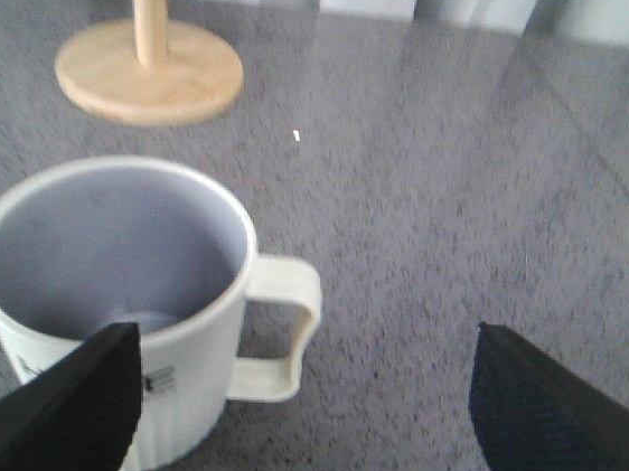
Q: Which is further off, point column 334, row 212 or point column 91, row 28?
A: point column 91, row 28
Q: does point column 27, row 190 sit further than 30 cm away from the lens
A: No.
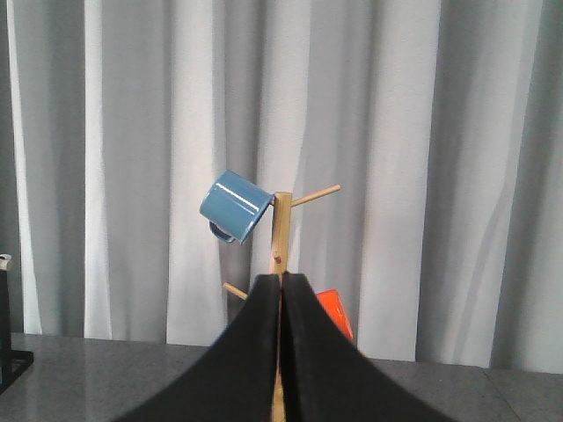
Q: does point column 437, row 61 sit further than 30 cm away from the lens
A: Yes.
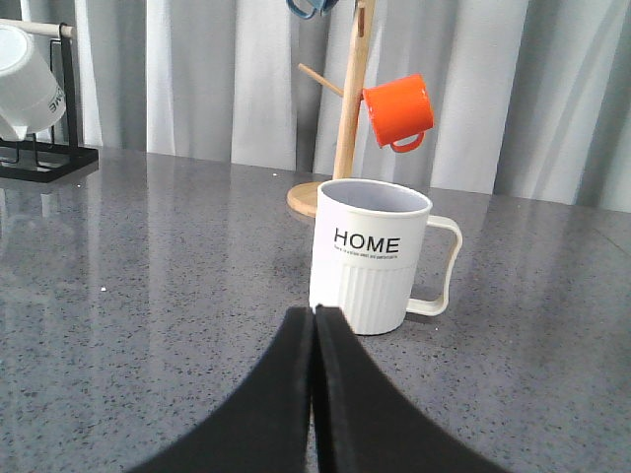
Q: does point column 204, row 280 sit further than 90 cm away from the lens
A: No.
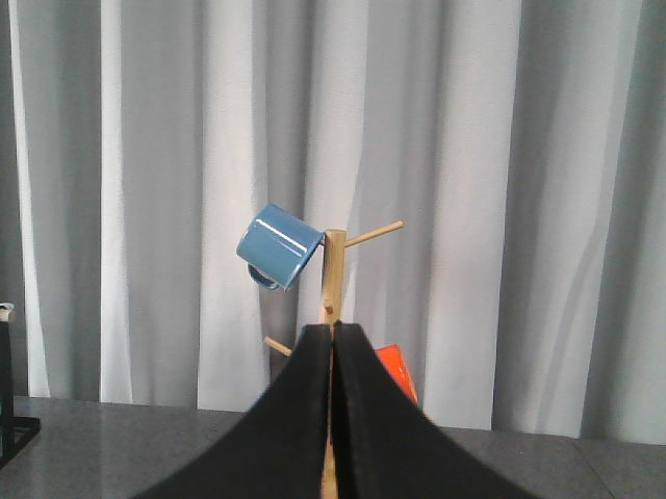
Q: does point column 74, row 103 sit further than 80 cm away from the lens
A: No.
